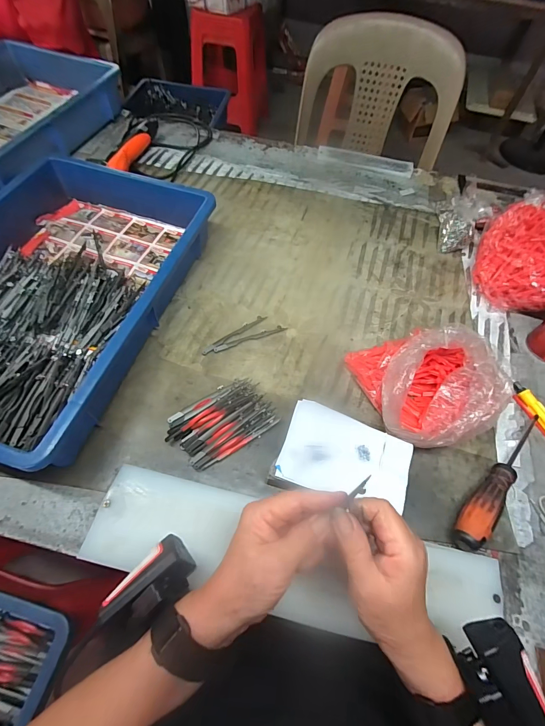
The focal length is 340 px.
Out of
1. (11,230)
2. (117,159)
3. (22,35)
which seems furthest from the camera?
(22,35)

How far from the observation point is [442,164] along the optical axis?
6.679 ft

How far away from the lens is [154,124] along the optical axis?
67.6 cm

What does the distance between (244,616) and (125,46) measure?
2426mm

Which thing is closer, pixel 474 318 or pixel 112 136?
pixel 474 318

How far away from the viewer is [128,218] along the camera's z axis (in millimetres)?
569

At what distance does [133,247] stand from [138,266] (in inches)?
1.79

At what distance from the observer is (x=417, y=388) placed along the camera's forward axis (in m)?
0.441

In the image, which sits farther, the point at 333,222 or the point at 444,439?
the point at 333,222

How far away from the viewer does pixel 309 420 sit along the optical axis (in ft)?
1.225

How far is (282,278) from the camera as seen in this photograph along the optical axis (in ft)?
1.763

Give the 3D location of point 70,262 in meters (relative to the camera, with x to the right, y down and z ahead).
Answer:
(-0.286, -0.143, 0.477)

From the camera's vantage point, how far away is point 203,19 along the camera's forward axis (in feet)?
4.910

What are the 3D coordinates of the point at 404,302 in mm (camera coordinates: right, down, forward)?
(206, -95, 527)

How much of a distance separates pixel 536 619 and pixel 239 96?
213.4 centimetres

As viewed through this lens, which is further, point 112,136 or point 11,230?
point 112,136

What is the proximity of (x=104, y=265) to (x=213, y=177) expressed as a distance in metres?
0.293

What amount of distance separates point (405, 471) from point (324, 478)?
84 mm

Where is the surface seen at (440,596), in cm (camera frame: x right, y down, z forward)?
(16.3, 22.7, 32.6)

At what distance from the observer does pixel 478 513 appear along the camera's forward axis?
34.5 centimetres

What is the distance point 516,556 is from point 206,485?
33.6 centimetres

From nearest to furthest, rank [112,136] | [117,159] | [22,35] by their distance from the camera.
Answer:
1. [117,159]
2. [112,136]
3. [22,35]

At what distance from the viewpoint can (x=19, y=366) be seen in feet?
1.200
